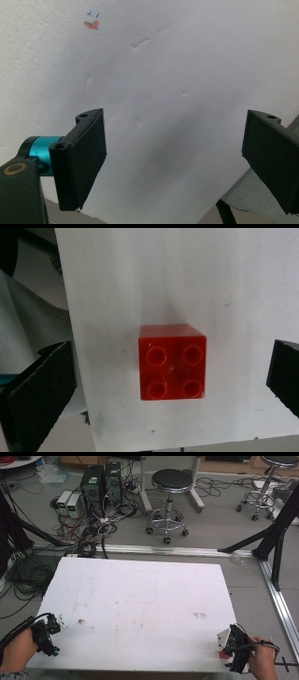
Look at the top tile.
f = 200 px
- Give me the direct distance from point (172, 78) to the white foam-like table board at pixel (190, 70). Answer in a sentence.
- The distance is about 12 mm.
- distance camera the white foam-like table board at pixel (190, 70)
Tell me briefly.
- Estimated at 128 mm.
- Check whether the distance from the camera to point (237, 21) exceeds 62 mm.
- yep
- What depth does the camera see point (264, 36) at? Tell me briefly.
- Roughly 123 mm from the viewpoint.
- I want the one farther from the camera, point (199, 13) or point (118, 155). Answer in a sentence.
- The more distant is point (118, 155).
